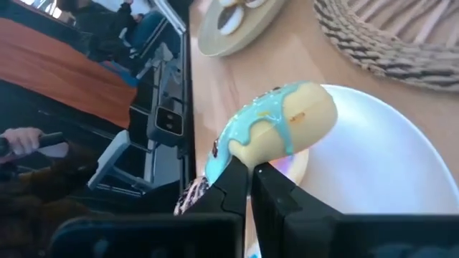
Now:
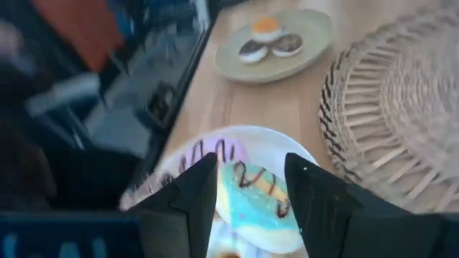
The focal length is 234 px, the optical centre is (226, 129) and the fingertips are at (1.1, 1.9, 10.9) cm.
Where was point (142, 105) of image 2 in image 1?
[153, 126]
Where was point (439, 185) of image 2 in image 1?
out of view
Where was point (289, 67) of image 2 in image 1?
[268, 8]
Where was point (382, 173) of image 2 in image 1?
[434, 43]
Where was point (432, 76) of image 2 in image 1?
out of view
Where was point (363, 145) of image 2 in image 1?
[391, 28]
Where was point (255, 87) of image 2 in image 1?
[248, 49]
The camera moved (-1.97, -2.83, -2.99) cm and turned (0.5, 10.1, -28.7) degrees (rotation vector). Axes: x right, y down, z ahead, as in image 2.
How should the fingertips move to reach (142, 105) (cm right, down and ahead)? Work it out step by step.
Match in image 1: (153, 126)
Lens distortion: small
Without the rotation = (153, 126) rotated by (-0.5, -10.1, 28.7) degrees = (117, 80)
Shift in x = 117 − 142 = -25 px
Pixels from centre = 117 − 226 = -109 px
Depth = (focal length × move right − pixels from centre × move ahead) / shift = (234 × (-1.97) − (-109) × (-2.99)) / (-25) = (-460.98 − 325.91) / (-25) = -786.89 / (-25) = 31.5 cm
Right of the camera = (x − centre x) × depth / focal length = (142 − 226) × 31.5 / 234 = -11.3 cm
Down from the camera = (y − centre y) × depth / focal length = (105 − 129) × 31.5 / 234 = -3.2 cm
Offset = (right, down, depth) − fingertips = (-11.3, -3.2, 31.5) − (1.1, 1.9, 10.9) = (-12.4, -5.1, 20.6) cm
Is that point where the fingertips would close? no
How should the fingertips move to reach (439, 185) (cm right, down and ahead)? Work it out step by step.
Match in image 1: out of view, so can't triangulate
Depth ≈ 17.0 cm
Right of the camera ≈ 15.7 cm
Down from the camera ≈ 4.1 cm
Offset = (right, down, depth) − fingertips = (15.7, 4.1, 17.0) − (1.1, 1.9, 10.9) = (14.6, 2.2, 6.1) cm
Is that point where the fingertips would close? no
